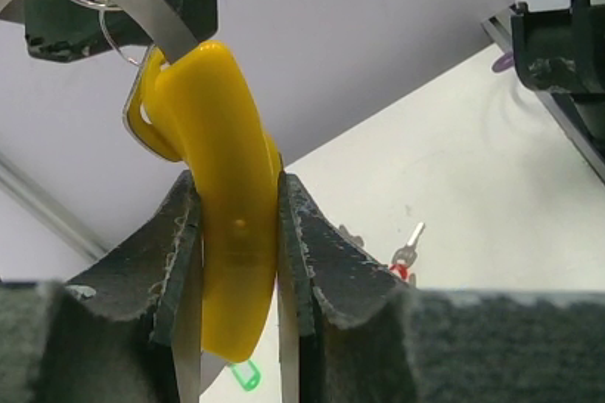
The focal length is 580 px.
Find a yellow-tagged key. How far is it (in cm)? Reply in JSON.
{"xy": [196, 102], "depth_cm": 11.4}
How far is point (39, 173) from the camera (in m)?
0.941
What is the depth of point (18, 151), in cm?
91.9
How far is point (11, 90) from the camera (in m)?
0.856
